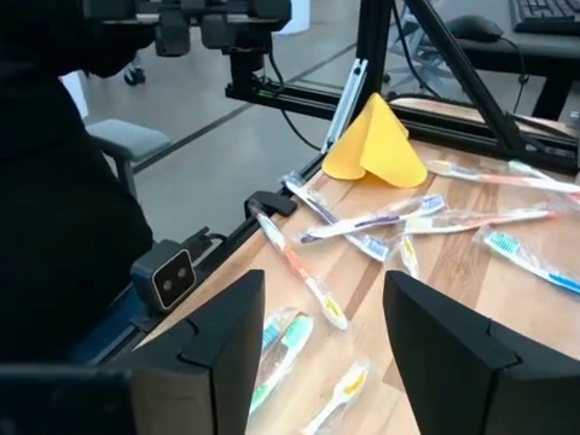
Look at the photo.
Which is closer: the spot at (433, 172), the spot at (190, 255)? The spot at (190, 255).
Which is closer: the spot at (109, 272), the spot at (15, 141)? The spot at (15, 141).
Which is closer: the spot at (38, 265), the spot at (169, 202)? The spot at (38, 265).
